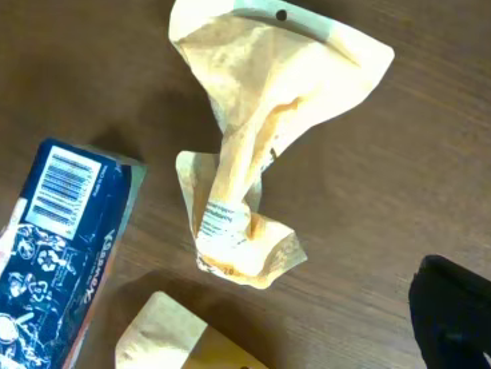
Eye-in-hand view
### Which direction, left or right from the camera's perspective, does the blue packet at x=55, y=248 travel if someone pushes it directly away from the tan paper packet at x=286, y=67?
left

### The tan paper packet at x=286, y=67 is not as close as the blue packet at x=55, y=248 to which side edge of the photo, right or left?
left

